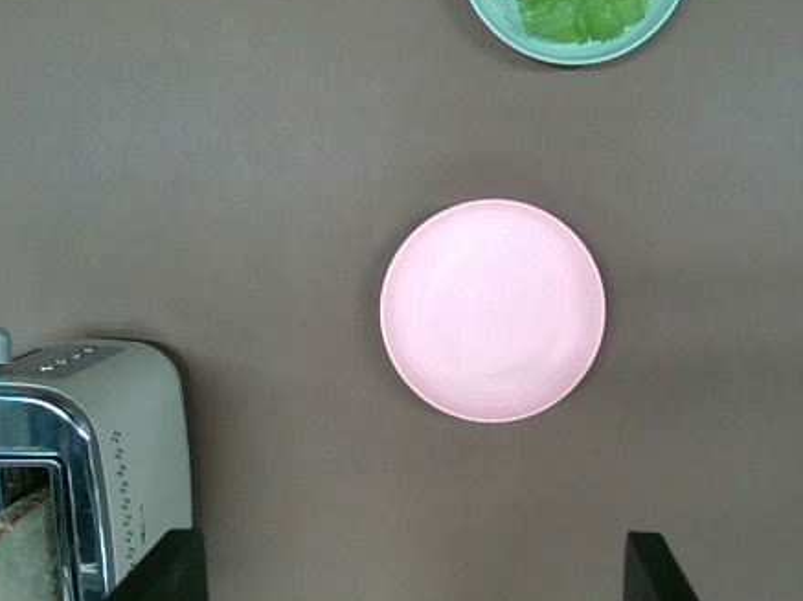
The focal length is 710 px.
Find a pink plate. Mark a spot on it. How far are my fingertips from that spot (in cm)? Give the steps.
Where the fingertips would meet: pixel (414, 575), depth ≈ 16.4 cm
Pink plate: pixel (493, 298), depth ≈ 64.8 cm
Ahead = object depth − fingertip depth = 64.8 − 16.4 = 48.4 cm
Right of the fingertips ≈ 4.1 cm
Down from the fingertips ≈ -6.9 cm
Total distance = √(ahead² + right² + down²) = √(48.4² + 4.1² + (-6.9)²) = 49.1 cm
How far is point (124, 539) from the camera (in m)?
0.528
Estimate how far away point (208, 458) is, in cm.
67.2
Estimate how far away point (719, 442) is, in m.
0.675
